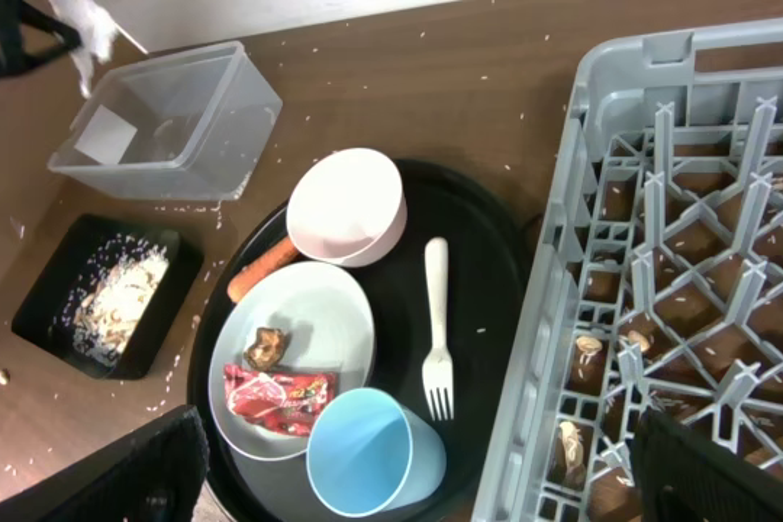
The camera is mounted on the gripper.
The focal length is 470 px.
Estimate the straight-line distance from the gripper tips to the red wrapper.
A) 67 centimetres B) 37 centimetres
B)
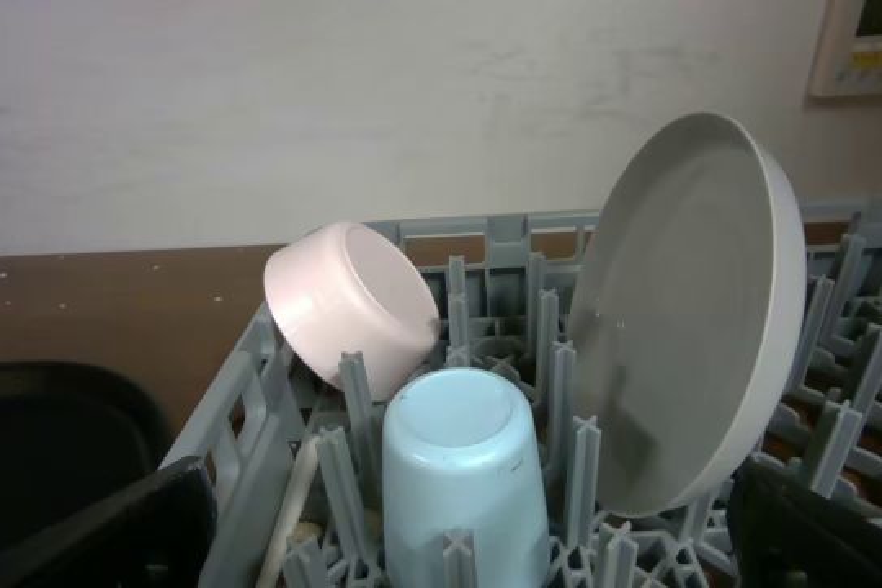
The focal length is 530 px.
Estimate the straight-line distance from the gripper tips to the white bowl at [350, 301].
A) 46 centimetres B) 99 centimetres C) 21 centimetres D) 10 centimetres
C)
